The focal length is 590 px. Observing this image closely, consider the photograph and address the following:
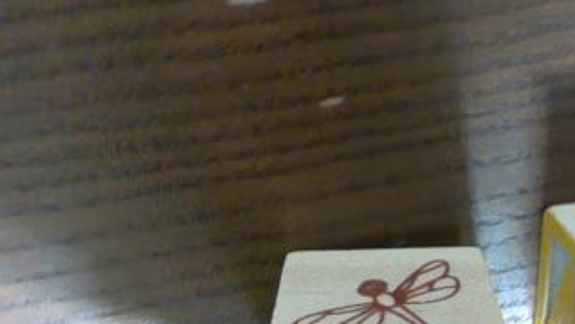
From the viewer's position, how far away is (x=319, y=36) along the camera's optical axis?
8.1 cm

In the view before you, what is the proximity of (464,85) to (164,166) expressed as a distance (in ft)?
0.147

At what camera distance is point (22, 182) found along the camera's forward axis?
0.089 meters

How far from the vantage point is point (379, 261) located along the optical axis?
0.285 ft

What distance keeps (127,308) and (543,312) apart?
0.229 feet

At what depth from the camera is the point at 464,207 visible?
0.092 meters

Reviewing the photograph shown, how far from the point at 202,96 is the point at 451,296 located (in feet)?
0.144

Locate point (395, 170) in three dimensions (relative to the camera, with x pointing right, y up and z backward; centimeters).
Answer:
(1.7, -0.1, -8.9)

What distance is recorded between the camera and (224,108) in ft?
0.278

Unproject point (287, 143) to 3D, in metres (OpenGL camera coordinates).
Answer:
(0.000, 0.003, -0.087)

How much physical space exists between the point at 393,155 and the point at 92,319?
2.14 inches

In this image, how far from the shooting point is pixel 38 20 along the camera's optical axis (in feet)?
0.262

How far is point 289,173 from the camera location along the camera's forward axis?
0.291ft

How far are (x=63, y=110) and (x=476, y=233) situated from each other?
2.52 inches

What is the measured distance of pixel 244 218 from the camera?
0.092 meters

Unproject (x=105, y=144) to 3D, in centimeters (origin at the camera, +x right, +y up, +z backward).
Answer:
(-2.5, 0.2, -8.7)

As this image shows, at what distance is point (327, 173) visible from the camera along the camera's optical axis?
0.089 m
